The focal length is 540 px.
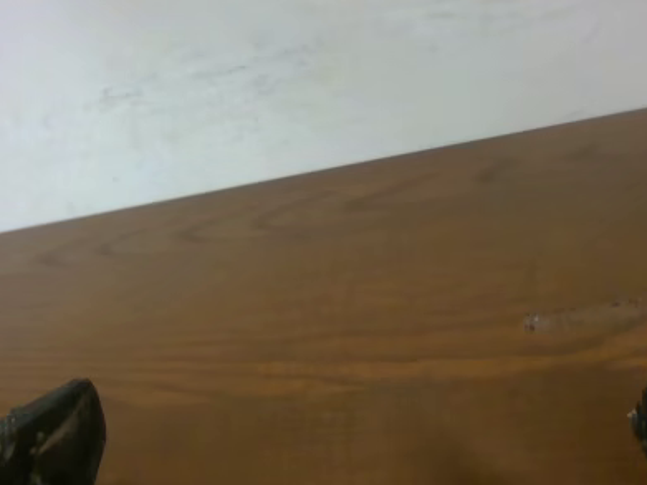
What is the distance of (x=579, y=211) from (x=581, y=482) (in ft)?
0.781

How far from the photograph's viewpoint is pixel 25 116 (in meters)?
0.694

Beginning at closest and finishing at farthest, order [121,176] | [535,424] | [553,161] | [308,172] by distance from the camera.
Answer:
[535,424] < [553,161] < [308,172] < [121,176]

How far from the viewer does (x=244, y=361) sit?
0.387 m

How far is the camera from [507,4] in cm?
50.9

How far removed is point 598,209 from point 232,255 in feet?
1.077

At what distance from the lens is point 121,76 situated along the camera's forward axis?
63.7 centimetres

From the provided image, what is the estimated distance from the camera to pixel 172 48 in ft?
1.983

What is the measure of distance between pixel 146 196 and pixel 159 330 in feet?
1.025

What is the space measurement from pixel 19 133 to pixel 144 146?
0.172 m

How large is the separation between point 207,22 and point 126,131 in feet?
0.593

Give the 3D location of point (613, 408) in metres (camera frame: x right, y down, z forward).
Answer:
(0.149, 0.085, 0.267)

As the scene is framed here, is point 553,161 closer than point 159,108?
Yes

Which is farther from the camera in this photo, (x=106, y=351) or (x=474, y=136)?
(x=474, y=136)

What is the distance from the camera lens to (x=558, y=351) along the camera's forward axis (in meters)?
0.307

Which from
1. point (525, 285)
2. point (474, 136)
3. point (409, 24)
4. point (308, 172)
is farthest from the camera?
point (308, 172)

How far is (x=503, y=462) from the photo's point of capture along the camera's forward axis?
0.261 metres

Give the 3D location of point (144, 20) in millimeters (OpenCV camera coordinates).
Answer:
(-194, -243, 594)

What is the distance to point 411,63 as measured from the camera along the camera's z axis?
1.832 ft

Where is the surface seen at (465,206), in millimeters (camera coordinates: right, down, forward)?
(128, -33, 473)

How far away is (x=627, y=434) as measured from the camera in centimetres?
25.3

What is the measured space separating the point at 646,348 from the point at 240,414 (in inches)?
9.64

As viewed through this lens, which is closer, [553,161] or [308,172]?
[553,161]
